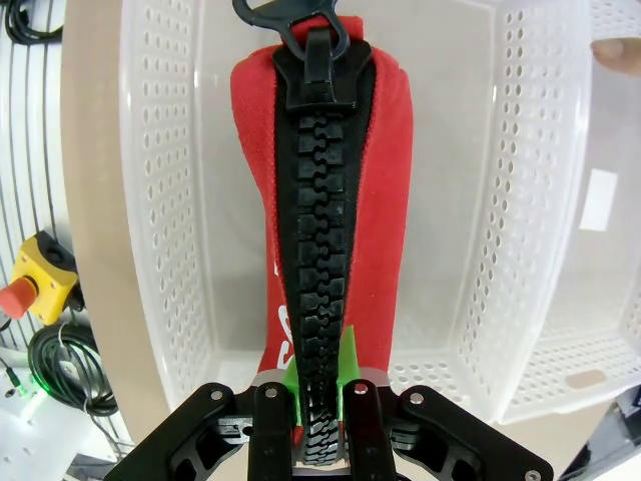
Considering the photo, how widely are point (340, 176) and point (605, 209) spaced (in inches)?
10.76

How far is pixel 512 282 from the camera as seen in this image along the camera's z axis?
0.660ft

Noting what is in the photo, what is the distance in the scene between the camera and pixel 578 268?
0.835ft

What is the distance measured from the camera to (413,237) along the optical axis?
23.5 cm

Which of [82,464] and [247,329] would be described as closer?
[247,329]

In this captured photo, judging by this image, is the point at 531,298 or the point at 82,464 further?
the point at 82,464

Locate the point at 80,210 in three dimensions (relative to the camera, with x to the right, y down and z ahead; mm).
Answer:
(-169, -25, 215)

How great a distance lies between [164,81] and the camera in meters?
0.154

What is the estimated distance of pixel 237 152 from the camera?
8.24 inches

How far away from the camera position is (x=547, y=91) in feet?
0.514

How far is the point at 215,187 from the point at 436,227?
145 millimetres

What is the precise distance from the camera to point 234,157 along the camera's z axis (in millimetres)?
210

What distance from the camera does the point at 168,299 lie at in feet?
0.590

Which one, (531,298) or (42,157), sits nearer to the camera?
(531,298)

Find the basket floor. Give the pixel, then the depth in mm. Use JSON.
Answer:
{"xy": [232, 241], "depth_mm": 230}

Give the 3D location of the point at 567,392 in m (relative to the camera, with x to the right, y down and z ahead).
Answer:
(0.197, 0.117, 0.226)

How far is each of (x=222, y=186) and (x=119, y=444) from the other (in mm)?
539

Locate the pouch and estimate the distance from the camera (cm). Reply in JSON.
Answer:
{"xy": [386, 200], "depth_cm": 14.6}

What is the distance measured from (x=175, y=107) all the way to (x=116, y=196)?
0.270 ft
